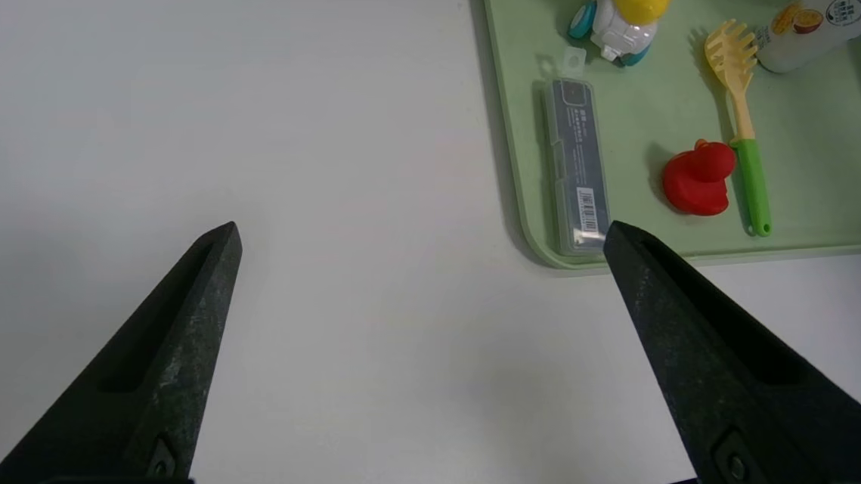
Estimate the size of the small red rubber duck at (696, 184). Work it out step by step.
True span ≈ 5.1 cm
Edge pixels: (691, 213), (704, 140)
Span in the image = √((704 − 691)² + (213 − 140)²) = 74 px
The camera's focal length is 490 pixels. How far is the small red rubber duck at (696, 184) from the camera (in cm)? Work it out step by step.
Depth = focal length × true span / span in the image = 490 × 5.1 / 74 = 33.8 cm
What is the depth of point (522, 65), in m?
0.350
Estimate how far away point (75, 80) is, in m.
0.275
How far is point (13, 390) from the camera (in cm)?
23.8
